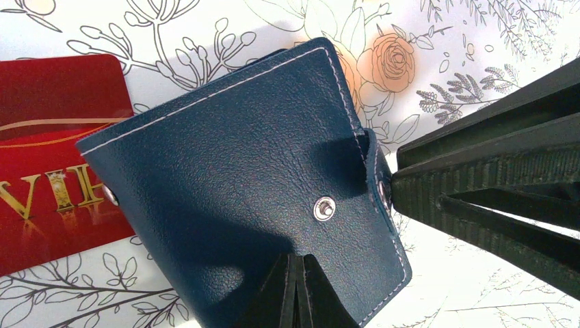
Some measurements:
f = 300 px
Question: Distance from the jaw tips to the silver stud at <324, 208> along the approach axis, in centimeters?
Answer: 1.3 centimeters

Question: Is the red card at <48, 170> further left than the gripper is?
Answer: Yes

